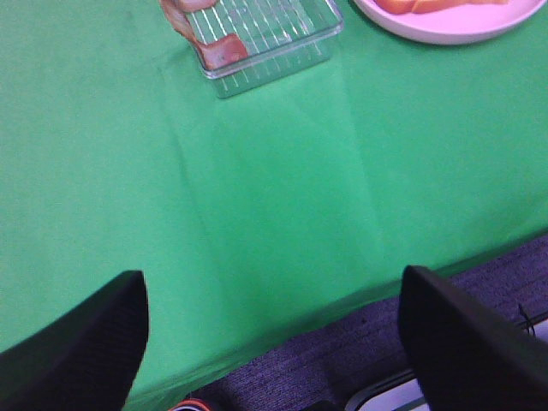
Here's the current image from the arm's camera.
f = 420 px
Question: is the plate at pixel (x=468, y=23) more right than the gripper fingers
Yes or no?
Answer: Yes

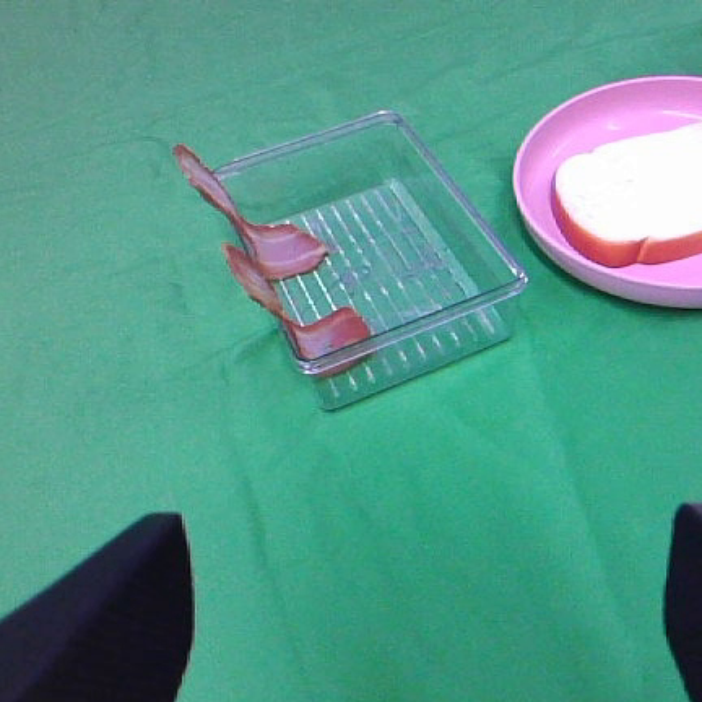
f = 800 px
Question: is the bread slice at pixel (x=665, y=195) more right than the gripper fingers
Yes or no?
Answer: Yes

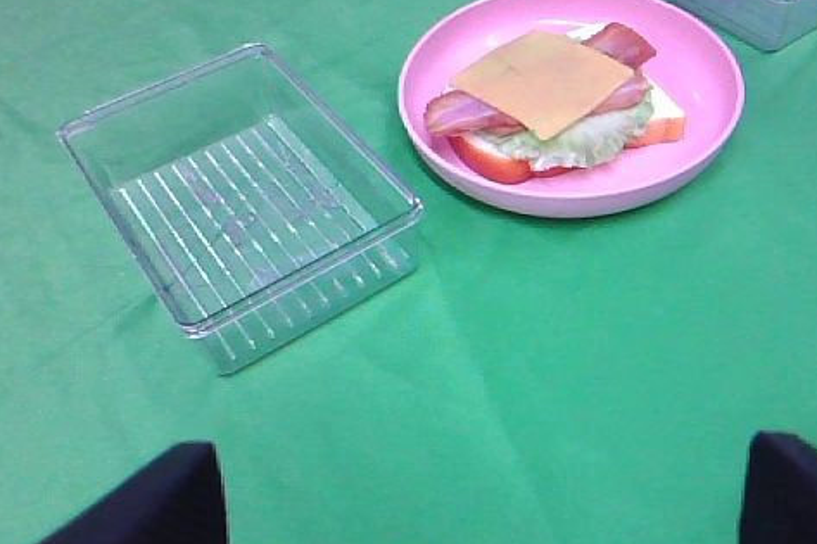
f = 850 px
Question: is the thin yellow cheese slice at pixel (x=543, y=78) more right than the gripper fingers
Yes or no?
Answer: Yes

